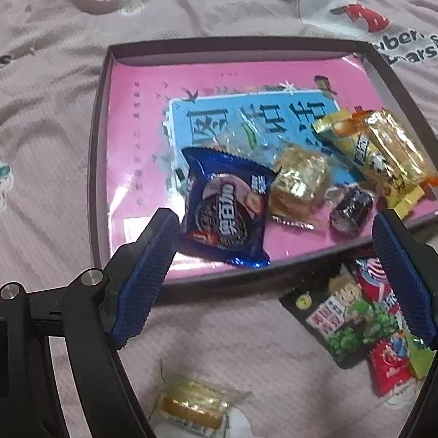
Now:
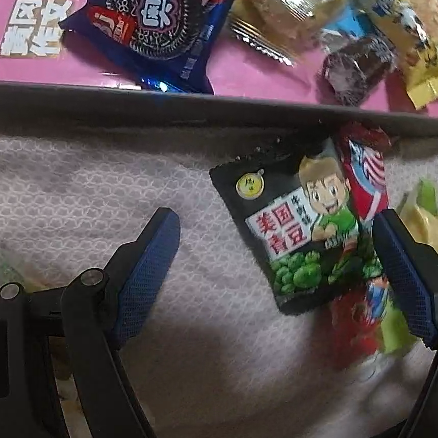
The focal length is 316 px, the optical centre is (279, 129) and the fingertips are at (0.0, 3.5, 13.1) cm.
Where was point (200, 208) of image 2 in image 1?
[278, 320]
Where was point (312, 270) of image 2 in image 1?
[351, 337]
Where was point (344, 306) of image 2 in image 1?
[378, 354]
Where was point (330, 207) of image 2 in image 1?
[351, 301]
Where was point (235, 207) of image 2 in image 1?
[298, 315]
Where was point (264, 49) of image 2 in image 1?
[291, 223]
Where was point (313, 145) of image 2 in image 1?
[333, 270]
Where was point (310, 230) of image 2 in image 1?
[343, 316]
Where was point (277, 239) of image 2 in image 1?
[326, 326]
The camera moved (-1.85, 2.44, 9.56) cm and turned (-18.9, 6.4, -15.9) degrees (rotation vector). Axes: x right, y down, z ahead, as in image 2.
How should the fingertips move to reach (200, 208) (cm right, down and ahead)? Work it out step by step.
Same point in image 1: (278, 320)
Lens distortion: too large to triangulate
Depth by eye: about 11.7 cm
Right of the camera = (x - centre x) * depth / focal length = (200 - 279) * 11.7 / 316 = -2.9 cm
Down from the camera = (y - centre y) * depth / focal length = (208 - 129) * 11.7 / 316 = 2.9 cm
From the fingertips = (right, down, depth) - fingertips = (-2.9, 2.9, 11.7) - (0.0, 3.5, 13.1) = (-2.9, -0.6, -1.4) cm
Between the fingers? maybe
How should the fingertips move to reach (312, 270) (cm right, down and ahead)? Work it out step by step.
Same point in image 1: (351, 337)
Lens distortion: too large to triangulate
Depth by eye: about 11.7 cm
Right of the camera: about 1.3 cm
Down from the camera: about 5.6 cm
From the fingertips = (right, down, depth) - fingertips = (1.3, 5.6, 11.7) - (0.0, 3.5, 13.1) = (1.3, 2.1, -1.4) cm
Between the fingers? maybe
